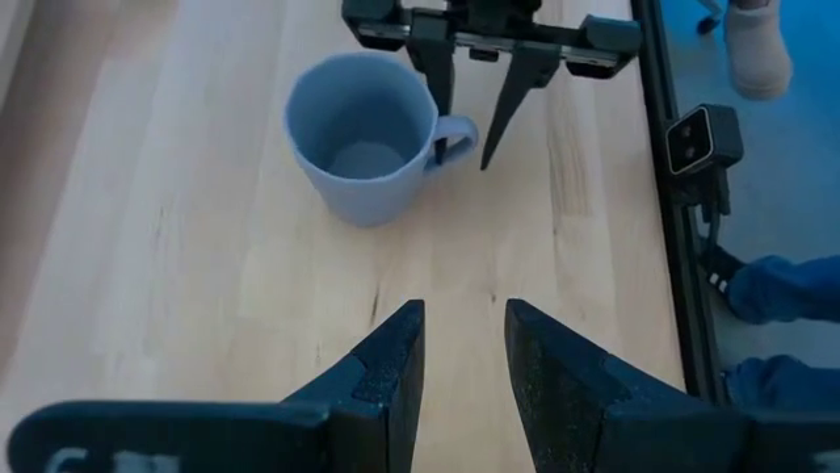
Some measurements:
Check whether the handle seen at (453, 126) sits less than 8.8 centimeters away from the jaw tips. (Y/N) N.
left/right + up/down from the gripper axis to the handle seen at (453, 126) Right: 0.8 centimeters, up: 3.1 centimeters.
